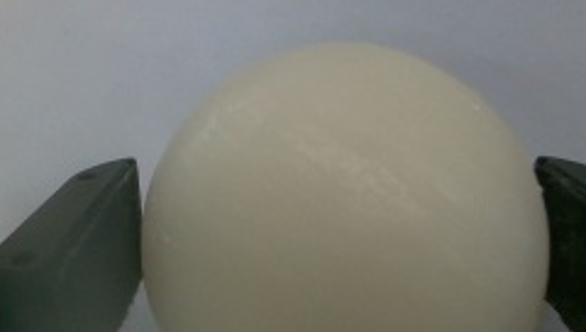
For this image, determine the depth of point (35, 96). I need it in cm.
13.3 cm
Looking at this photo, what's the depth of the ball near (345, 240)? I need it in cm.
6.7 cm
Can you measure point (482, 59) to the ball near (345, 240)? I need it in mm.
77 mm
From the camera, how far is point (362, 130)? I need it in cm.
7.0 cm
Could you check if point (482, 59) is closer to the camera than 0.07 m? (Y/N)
N
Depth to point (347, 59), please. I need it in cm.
7.7 cm
